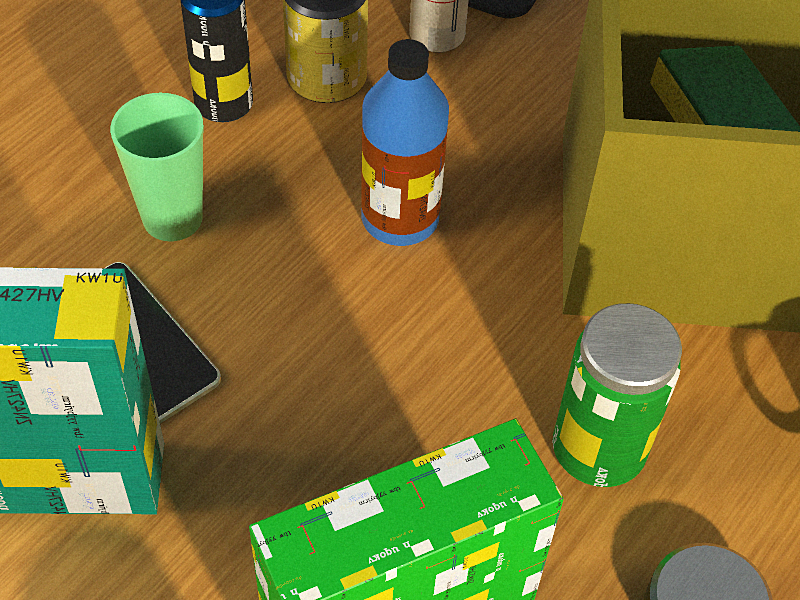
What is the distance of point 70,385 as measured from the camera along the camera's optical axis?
82.6cm

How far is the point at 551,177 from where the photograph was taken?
3.847 feet

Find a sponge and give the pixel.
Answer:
(718,89)

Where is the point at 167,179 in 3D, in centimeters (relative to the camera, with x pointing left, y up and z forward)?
(18.2, 9.4, 104.2)

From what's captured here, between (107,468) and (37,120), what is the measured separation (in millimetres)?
410

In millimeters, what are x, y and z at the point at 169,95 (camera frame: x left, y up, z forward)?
(183, 162, 1059)

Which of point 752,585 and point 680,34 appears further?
point 680,34

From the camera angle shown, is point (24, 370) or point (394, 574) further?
point (24, 370)

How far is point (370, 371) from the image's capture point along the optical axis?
3.447 ft

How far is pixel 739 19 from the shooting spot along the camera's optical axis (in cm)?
106.4

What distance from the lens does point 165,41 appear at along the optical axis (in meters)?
1.254

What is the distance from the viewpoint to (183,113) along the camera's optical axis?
1.066m

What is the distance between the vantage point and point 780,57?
1094 millimetres

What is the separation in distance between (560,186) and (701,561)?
376mm

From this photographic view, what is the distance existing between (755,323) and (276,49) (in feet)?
1.667

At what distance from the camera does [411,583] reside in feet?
2.485

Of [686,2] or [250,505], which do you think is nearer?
[250,505]

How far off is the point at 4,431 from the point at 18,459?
3.8cm

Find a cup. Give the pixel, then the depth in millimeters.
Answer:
(165, 178), 1040 millimeters
